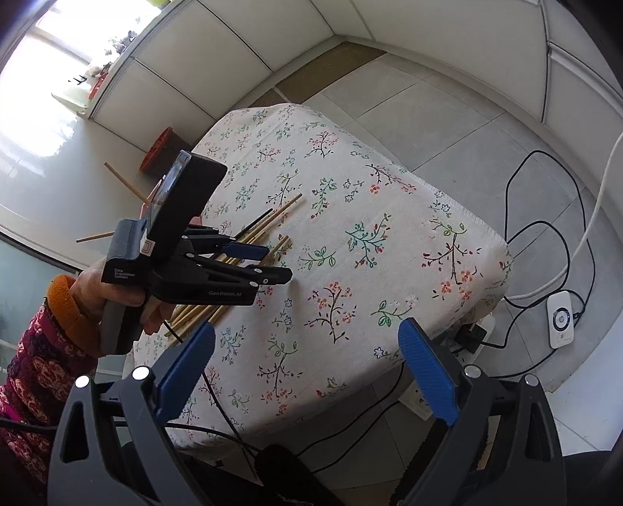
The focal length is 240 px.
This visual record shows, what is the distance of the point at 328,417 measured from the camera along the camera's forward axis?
424 millimetres

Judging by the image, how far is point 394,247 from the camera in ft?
0.675

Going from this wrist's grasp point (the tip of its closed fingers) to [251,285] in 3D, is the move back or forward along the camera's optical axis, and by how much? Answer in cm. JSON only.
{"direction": "forward", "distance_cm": 5.5}

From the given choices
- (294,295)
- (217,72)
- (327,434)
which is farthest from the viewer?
(217,72)

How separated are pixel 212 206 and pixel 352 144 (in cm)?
26.5

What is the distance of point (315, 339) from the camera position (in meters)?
0.219

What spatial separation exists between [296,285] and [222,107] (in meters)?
1.225

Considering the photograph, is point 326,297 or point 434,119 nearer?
point 326,297

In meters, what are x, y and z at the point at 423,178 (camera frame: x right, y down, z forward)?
(0.267, -0.182, 0.481)

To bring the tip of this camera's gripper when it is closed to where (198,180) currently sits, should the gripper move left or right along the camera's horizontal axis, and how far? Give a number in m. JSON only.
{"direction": "left", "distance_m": 0.073}

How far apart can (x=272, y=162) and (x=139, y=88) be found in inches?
43.46

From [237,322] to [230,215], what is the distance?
169mm

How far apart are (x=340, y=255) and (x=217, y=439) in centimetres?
29.7

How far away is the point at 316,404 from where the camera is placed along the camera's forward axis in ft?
0.664

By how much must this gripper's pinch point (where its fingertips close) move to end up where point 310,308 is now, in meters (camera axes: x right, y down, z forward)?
(0.003, 0.014, 0.104)

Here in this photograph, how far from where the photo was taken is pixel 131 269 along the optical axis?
0.134 meters

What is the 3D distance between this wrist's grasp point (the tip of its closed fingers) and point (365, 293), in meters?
0.094

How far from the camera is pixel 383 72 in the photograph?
667mm

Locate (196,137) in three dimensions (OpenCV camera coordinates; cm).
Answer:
(-62.1, -67.3, 112.0)

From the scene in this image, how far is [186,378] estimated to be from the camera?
0.248 feet

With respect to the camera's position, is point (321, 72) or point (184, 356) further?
point (321, 72)

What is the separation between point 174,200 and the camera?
0.139 m

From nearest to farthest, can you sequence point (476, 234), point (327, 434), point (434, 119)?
point (476, 234)
point (327, 434)
point (434, 119)

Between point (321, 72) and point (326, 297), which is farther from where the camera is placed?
point (321, 72)

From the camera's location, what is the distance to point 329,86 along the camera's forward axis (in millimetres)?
794

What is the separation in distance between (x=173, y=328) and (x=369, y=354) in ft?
1.073

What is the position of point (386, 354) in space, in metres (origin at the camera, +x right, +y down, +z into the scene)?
(0.067, 0.081, 0.182)
